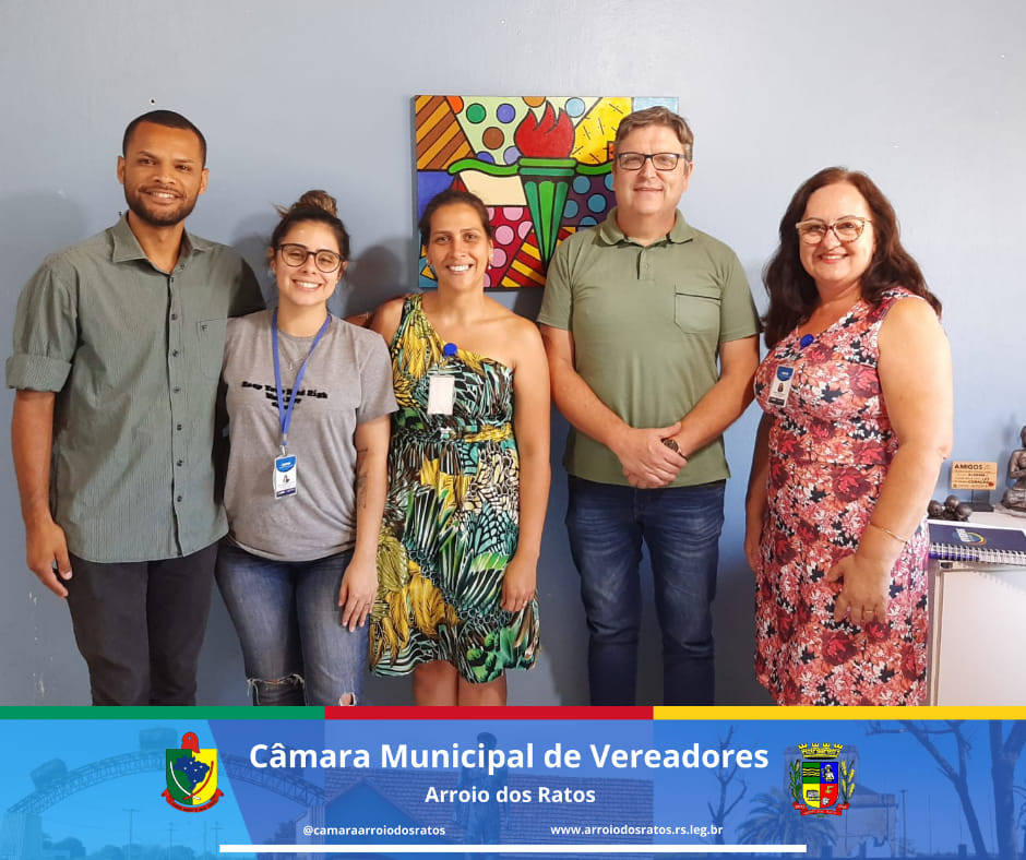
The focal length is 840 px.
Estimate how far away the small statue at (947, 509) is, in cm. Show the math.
Endpoints: (928, 506), (971, 509)
Actual span ≈ 13.2 cm
Span in the image = √((971 − 928)² + (509 − 506)²) = 43 px
Depth = focal length × actual span / span in the image = 840 × 13.2 / 43 = 257.9 cm
